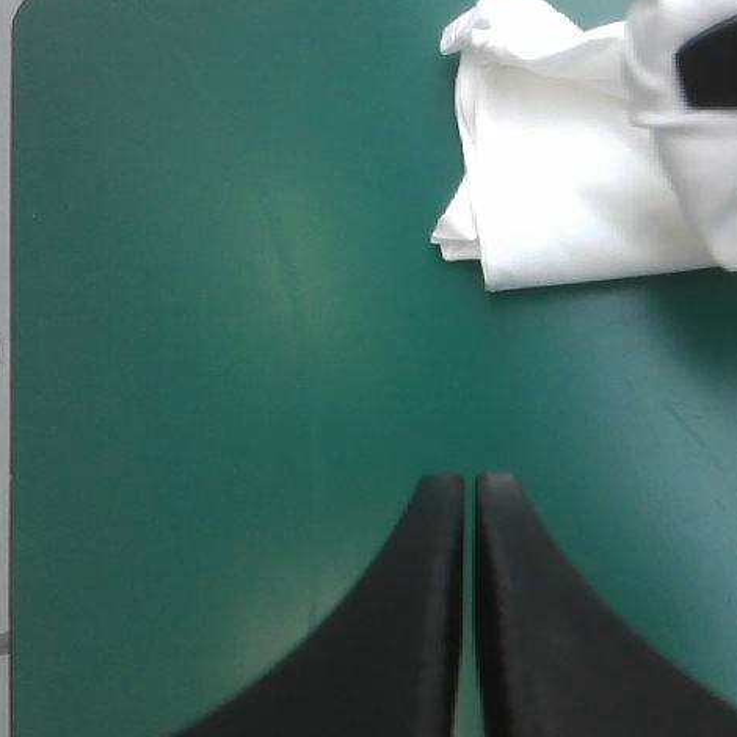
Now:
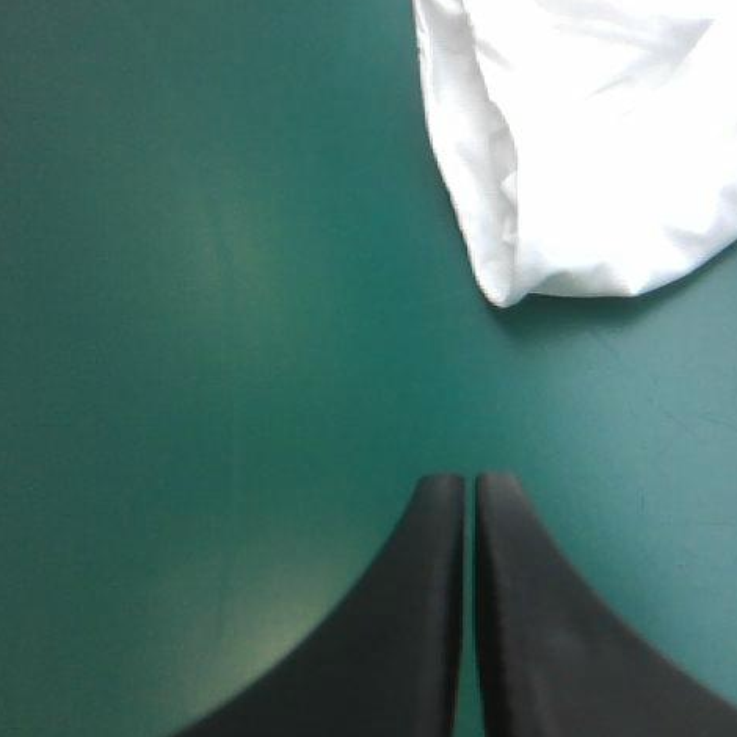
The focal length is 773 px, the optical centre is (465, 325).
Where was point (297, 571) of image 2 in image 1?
hidden
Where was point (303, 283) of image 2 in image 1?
[382, 360]
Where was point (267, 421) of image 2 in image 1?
[349, 500]
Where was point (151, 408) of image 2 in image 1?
[237, 484]
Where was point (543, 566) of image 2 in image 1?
on the gripper
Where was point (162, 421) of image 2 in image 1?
[248, 497]
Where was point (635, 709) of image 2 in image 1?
on the gripper
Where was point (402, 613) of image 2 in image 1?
on the gripper
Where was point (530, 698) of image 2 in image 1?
on the gripper
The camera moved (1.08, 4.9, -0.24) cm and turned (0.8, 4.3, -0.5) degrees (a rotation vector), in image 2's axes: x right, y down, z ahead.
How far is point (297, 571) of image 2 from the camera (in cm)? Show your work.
Same point in image 1: hidden, so can't triangulate
Estimated depth ≈ 38.9 cm
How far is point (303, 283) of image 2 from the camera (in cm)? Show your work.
Same point in image 1: (382, 360)
Lens distortion: small
Corrected for the turn = (382, 360) rotated by (-0.8, -4.3, 0.5) degrees = (322, 370)
Disparity in y = 370 - 283 = 87 px
Pixels from centre = 370 - 325 = 45 px
Depth = (focal length × move down - pixels from centre × move ahead) / disparity = (773 × 4.9 - 45 × (-0.24)) / 87 = (3787.7 - (-10.8)) / 87 = 3798.5 / 87 = 43.7 cm
